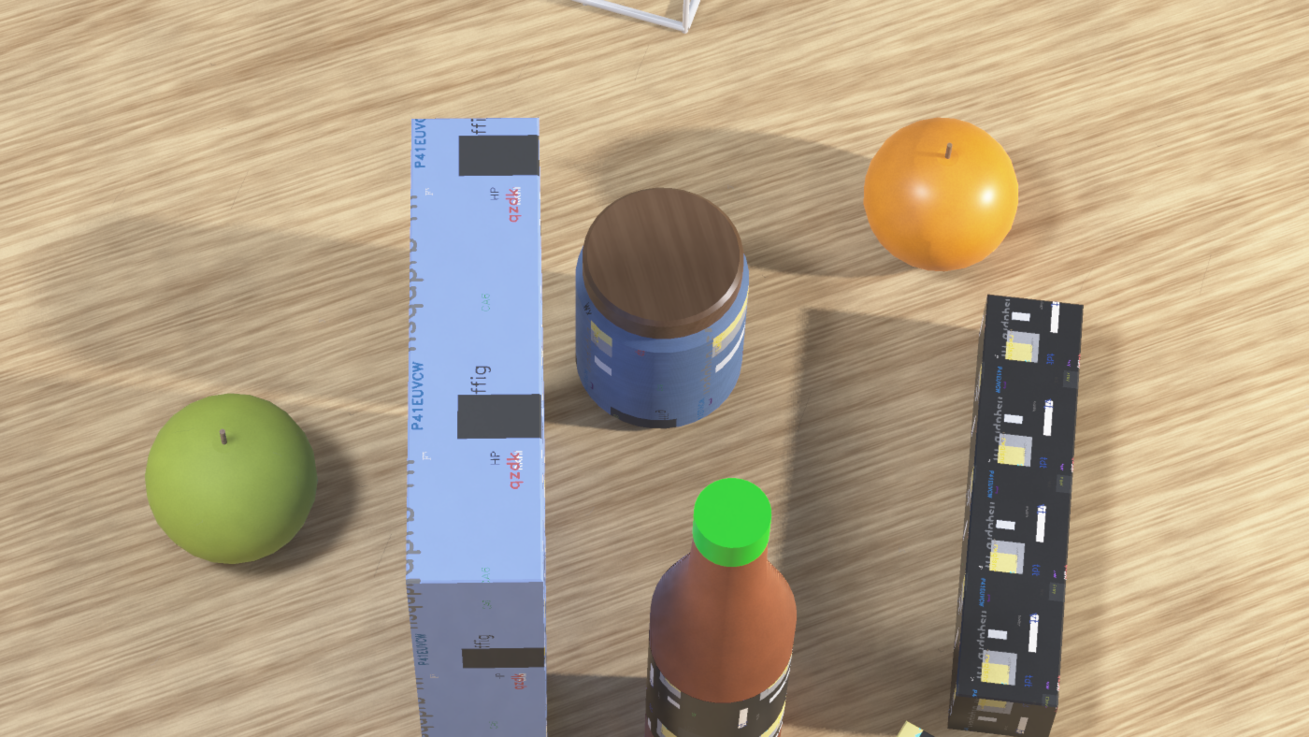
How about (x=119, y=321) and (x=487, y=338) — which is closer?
(x=487, y=338)

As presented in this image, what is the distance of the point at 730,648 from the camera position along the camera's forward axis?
1361 mm

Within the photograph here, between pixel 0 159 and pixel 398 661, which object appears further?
pixel 0 159

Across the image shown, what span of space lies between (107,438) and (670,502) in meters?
0.263

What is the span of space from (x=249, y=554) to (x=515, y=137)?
27.4cm

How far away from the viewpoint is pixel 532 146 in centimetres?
133.8

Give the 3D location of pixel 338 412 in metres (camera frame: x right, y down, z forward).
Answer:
(-0.147, 0.021, 1.584)

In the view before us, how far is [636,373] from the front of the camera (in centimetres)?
153.3

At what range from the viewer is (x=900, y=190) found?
1.579 metres

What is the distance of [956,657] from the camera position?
1.507m

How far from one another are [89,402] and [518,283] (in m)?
0.350

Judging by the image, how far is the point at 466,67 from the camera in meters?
1.677

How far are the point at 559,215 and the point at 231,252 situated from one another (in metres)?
0.158

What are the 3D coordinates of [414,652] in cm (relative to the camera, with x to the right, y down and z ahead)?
(-9.2, 10.9, 130.2)

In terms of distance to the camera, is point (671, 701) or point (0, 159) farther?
point (0, 159)

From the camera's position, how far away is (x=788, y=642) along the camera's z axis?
138.0 cm

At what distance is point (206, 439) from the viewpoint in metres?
1.497

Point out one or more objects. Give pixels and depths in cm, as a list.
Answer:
- bottle (721, 626): 135.2 cm
